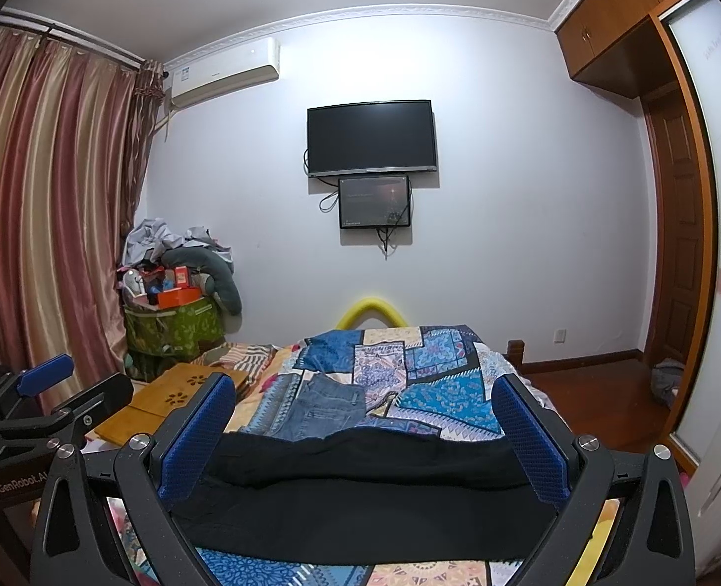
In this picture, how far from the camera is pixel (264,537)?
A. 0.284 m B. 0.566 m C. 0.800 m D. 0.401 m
A

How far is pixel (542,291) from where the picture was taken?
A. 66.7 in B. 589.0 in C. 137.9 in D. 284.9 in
A

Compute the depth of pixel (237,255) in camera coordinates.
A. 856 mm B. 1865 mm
B

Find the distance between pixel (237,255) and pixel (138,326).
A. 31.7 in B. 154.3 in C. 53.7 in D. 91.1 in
A

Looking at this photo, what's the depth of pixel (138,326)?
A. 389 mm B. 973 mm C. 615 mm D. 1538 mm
D

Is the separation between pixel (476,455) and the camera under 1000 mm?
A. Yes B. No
A

